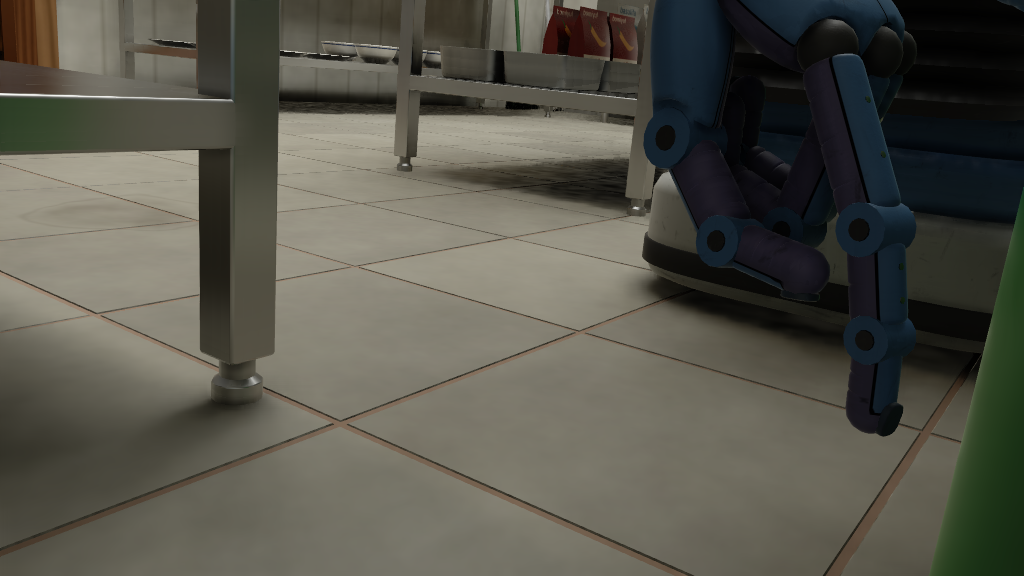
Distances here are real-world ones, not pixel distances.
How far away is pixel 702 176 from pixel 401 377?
40.1cm

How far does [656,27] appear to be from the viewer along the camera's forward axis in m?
0.28

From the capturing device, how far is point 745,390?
671 mm

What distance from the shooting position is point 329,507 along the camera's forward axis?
443 mm

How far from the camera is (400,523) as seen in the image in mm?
434

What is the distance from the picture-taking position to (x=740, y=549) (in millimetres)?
439

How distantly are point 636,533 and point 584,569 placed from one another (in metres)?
0.05

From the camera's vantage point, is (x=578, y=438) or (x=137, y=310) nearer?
(x=578, y=438)

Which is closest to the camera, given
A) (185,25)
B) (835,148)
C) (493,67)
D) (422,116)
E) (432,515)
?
(835,148)

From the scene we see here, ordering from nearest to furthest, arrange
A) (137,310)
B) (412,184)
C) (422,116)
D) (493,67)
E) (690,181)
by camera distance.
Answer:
(690,181)
(137,310)
(412,184)
(493,67)
(422,116)

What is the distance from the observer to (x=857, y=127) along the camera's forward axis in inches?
9.36

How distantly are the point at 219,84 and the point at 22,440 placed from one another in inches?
9.33

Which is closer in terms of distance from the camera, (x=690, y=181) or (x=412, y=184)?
(x=690, y=181)

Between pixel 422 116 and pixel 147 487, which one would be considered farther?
pixel 422 116

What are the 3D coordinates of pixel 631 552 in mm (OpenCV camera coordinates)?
(61, 135, 429)

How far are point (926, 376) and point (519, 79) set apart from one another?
1132 mm

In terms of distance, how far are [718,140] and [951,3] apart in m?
0.55

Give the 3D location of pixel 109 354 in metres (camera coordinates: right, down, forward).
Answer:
(-0.300, 0.050, 0.625)

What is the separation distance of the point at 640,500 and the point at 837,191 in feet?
0.93

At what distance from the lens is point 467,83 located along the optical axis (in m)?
1.64

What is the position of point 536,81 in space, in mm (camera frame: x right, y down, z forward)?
(49, -413, 1675)

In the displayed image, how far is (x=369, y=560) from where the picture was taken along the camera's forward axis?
400 millimetres

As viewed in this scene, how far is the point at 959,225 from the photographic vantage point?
75.0 cm
